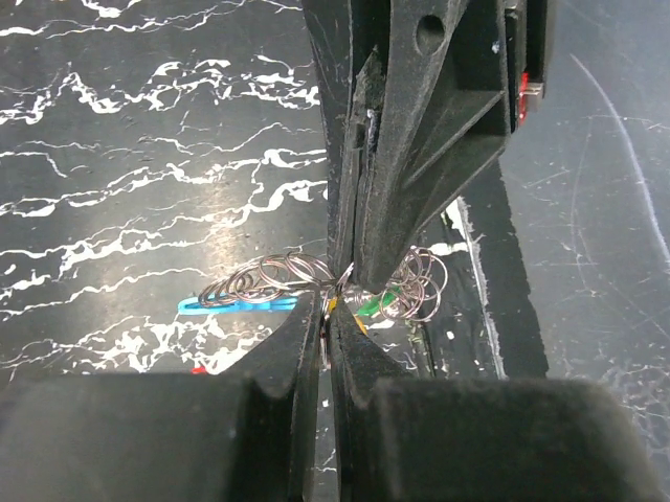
Can you estimate how far point (292, 110) is from point (236, 264)?
[A] 9.0 cm
[B] 17.3 cm
=> [B]
Tell me whether point (292, 110) is closer to the camera than point (360, 258).
[A] No
[B] Yes
=> [A]
Say the depth of point (570, 305).
[A] 20.4 cm
[B] 43.2 cm
=> [B]
How far away does point (236, 264) sit from the point where this was shot?
[A] 41.3 cm
[B] 90.0 cm
=> [A]
How far away from the viewer does point (118, 158) sit?
[A] 23.9 cm
[B] 72.8 cm
[C] 41.8 cm
[D] 13.7 cm
=> [C]
Find the distance between point (102, 155) and the camera.
[A] 23.3 cm
[B] 41.7 cm
=> [B]
Determine the distance from point (500, 19) to point (360, 258).
[A] 3.7 cm
[B] 8.1 cm
[C] 17.8 cm
=> [B]
Tell me the distance from the viewpoint to point (500, 19).
[A] 6.1 cm
[B] 11.6 cm
=> [B]
